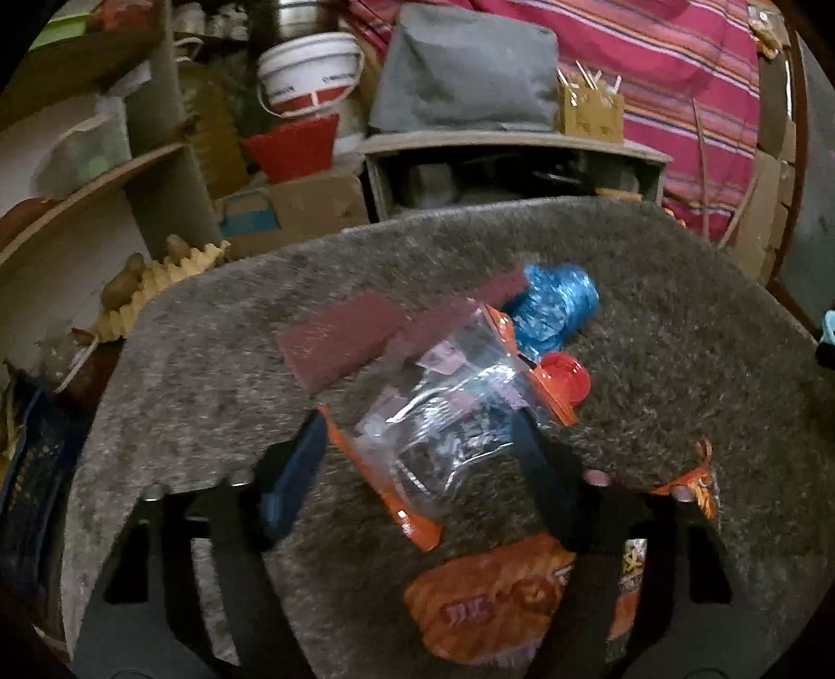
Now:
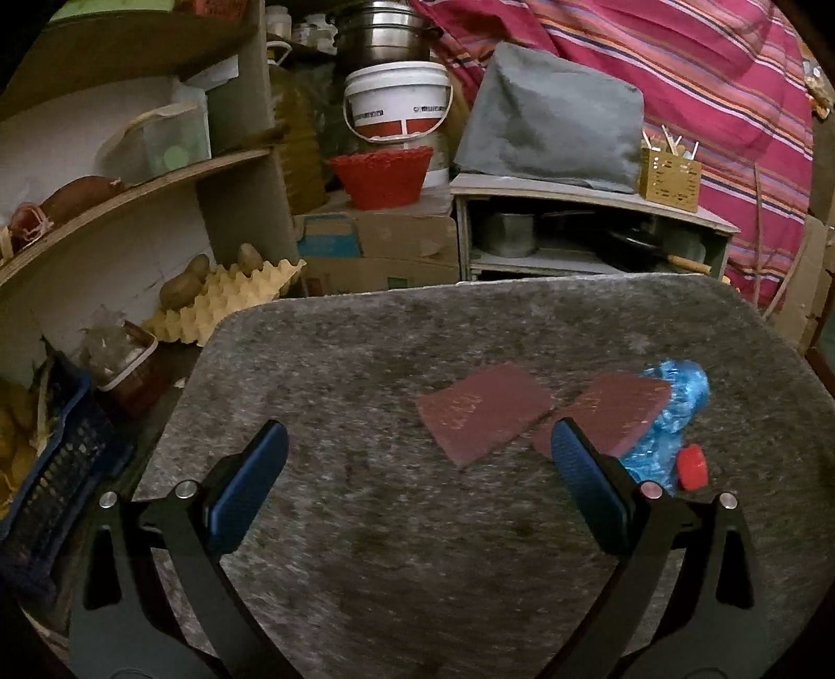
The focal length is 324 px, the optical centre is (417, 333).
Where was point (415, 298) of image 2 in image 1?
[297, 250]
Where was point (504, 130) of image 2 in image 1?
[415, 86]
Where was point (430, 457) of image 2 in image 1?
[288, 388]
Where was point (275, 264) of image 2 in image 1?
[202, 249]
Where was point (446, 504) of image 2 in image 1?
[294, 430]
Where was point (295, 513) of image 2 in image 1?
[178, 452]
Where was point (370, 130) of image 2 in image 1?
[283, 107]
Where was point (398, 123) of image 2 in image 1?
[308, 96]
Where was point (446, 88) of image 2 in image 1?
[356, 55]
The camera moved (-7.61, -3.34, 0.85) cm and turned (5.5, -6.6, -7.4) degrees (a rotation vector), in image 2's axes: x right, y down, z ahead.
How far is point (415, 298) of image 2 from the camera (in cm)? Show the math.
In image 1: (297, 250)
Lens distortion: too large to triangulate
Estimated depth ≈ 33.0 cm
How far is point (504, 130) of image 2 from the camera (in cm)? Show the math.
In image 1: (415, 86)
Lens distortion: too large to triangulate
Estimated depth ≈ 70.0 cm
